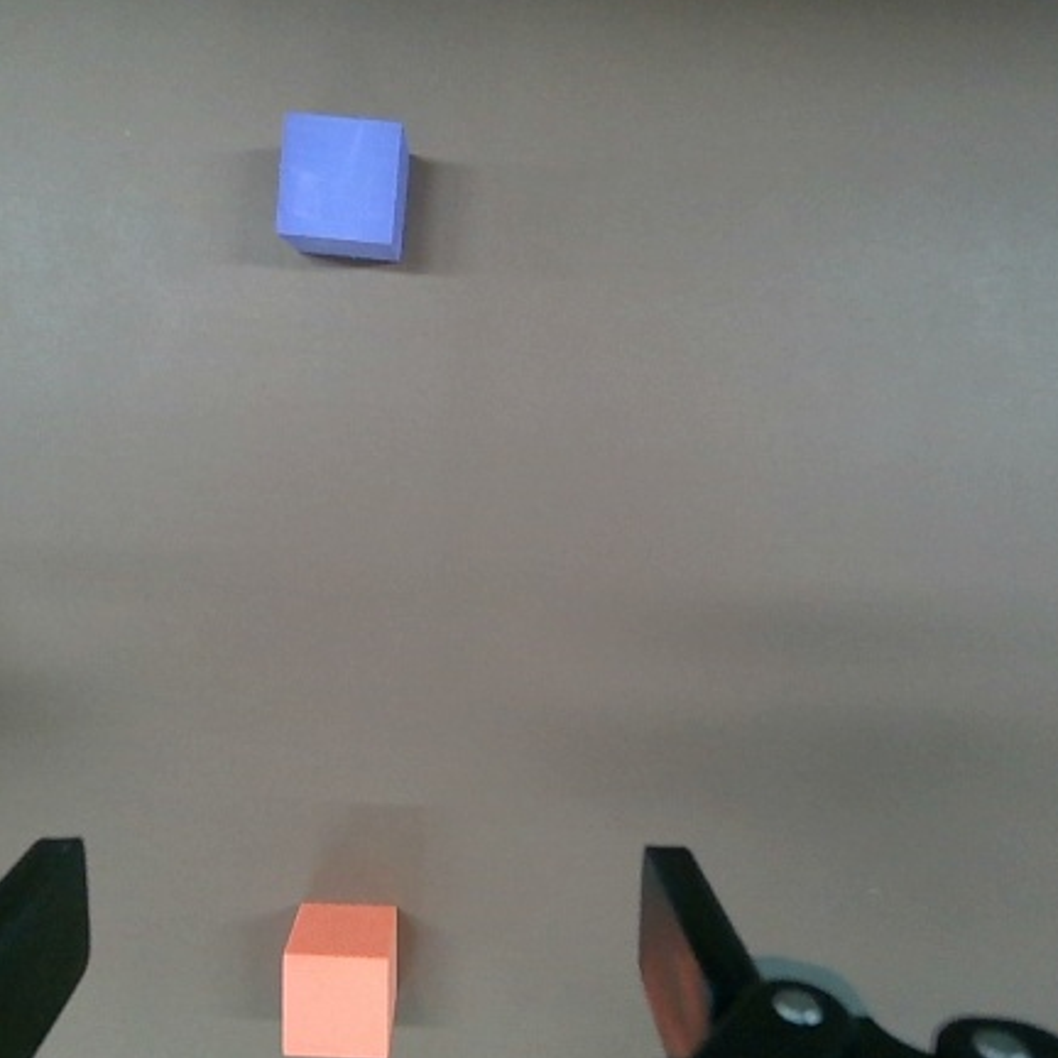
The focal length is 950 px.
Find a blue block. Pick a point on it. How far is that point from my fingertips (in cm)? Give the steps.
Where the fingertips would meet: pixel (372, 863), depth ≈ 16.4 cm
Blue block: pixel (344, 165), depth ≈ 47.1 cm
Ahead = object depth - fingertip depth = 47.1 - 16.4 = 30.7 cm
Right of the fingertips ≈ -3.4 cm
Down from the fingertips ≈ -23.5 cm
Total distance = sqrt(ahead^2 + right^2 + down^2) = sqrt(30.7^2 + (-3.4)^2 + (-23.5)^2) = 38.8 cm
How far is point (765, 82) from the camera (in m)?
0.516
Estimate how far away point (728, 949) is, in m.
0.117
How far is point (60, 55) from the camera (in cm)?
52.0
